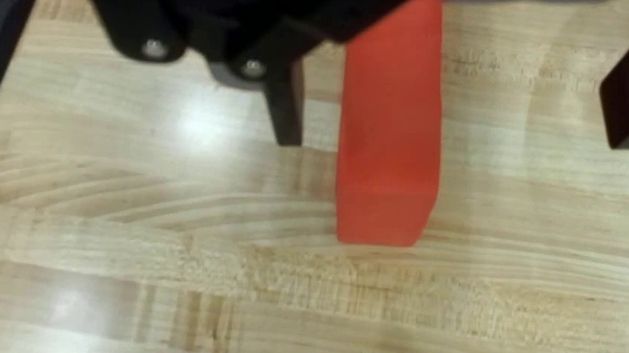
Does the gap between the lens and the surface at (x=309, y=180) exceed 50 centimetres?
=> no
